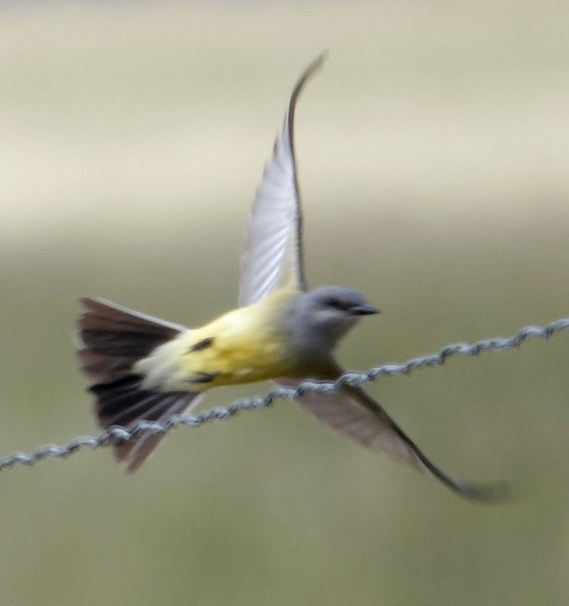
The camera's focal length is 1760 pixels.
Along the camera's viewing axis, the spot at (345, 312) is 0.88 m out.
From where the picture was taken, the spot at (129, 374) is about 0.96 m away.
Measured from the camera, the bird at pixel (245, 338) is 0.91 m away.
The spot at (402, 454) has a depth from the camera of 0.92 m.
